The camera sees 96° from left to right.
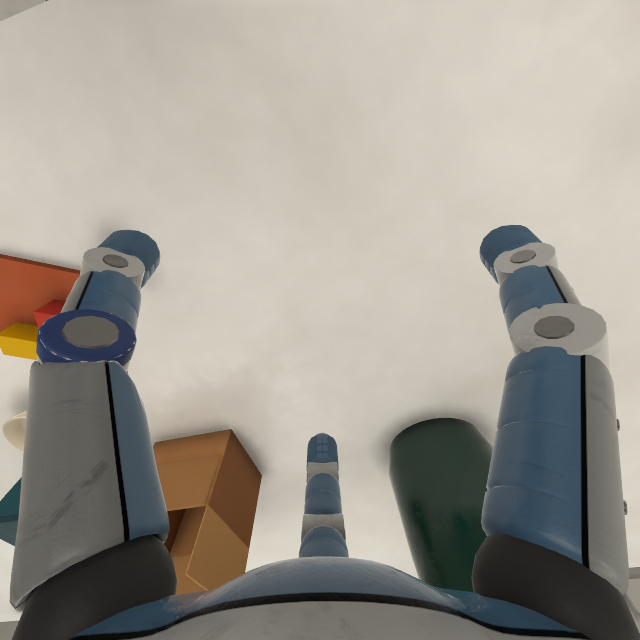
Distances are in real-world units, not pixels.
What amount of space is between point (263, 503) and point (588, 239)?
32.43 inches

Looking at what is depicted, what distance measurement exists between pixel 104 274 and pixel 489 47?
37.9 centimetres

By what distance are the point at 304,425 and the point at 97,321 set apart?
1.756 feet

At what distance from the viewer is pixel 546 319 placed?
0.07 meters

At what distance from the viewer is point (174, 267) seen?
0.39 meters

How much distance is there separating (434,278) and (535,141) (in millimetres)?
177

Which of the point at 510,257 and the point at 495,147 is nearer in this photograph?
the point at 510,257

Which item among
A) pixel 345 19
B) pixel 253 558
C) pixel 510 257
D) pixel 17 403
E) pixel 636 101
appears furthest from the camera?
pixel 253 558

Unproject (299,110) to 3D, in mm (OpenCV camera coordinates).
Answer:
(-21, -216, 297)

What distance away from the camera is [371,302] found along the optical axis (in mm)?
416

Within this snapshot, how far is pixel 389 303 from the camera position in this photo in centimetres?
41.7

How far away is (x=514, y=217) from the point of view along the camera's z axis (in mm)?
353

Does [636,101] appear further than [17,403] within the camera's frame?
No

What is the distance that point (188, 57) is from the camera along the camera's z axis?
0.903 feet

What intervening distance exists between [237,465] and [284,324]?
0.32 m

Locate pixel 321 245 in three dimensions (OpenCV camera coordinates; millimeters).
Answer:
(2, -96, 372)

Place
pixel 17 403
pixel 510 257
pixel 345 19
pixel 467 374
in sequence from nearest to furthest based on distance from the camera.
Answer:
pixel 510 257, pixel 345 19, pixel 467 374, pixel 17 403

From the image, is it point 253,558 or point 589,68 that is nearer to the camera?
point 589,68

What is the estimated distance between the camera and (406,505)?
0.48m

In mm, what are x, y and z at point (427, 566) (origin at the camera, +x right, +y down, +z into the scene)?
(153, 351, 410)

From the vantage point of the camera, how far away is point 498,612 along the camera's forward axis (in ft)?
0.11

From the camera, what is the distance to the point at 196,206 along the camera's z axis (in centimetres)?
34.7

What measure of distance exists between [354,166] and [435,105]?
0.10 meters
